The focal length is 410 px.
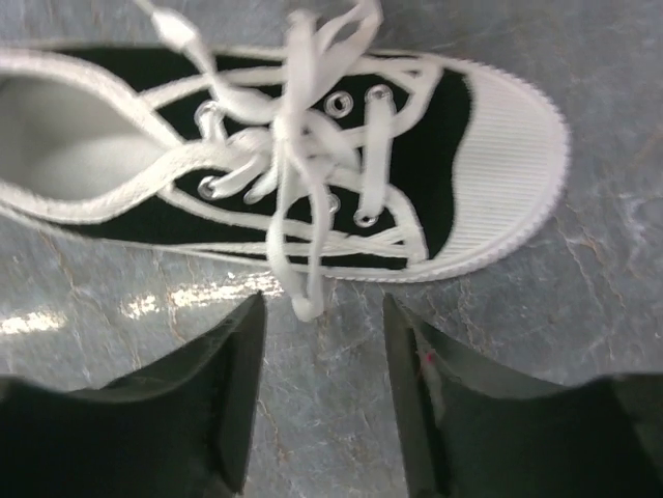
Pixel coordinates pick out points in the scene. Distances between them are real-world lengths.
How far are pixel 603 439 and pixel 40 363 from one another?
261 mm

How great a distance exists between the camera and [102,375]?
0.217 m

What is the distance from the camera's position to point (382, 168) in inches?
5.84

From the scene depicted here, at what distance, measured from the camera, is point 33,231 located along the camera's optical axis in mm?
209

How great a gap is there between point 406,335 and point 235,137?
7.6 cm

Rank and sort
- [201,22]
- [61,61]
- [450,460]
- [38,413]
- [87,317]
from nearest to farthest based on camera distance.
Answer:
1. [38,413]
2. [450,460]
3. [61,61]
4. [201,22]
5. [87,317]

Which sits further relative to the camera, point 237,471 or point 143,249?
point 143,249

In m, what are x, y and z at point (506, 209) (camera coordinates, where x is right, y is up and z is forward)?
(0.071, 0.016, 0.162)

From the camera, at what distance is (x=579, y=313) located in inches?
7.96

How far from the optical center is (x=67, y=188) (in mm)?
167

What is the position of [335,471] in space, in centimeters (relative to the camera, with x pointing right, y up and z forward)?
(0.3, -12.0, 21.8)

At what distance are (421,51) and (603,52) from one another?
84 mm

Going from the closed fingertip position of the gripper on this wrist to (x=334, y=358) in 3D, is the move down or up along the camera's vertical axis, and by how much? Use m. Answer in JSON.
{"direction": "down", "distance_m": 0.036}

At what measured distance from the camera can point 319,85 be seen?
136 millimetres

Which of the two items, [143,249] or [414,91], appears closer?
[414,91]

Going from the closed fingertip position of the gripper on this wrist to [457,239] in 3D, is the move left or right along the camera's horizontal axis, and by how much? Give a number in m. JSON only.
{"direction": "right", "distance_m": 0.054}

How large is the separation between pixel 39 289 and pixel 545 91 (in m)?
0.274

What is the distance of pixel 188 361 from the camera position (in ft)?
0.286

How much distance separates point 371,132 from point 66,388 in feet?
0.692

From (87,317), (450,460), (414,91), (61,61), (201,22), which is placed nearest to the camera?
(450,460)

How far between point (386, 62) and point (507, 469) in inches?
5.24

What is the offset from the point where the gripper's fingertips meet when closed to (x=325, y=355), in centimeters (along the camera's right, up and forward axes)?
(0.0, -3.4, 6.1)

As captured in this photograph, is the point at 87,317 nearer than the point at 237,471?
No

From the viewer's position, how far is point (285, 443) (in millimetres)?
218

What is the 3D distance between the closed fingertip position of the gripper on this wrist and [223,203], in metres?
0.051

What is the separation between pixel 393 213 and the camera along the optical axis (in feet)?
0.520

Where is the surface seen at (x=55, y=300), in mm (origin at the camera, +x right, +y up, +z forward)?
(-146, -27, 213)
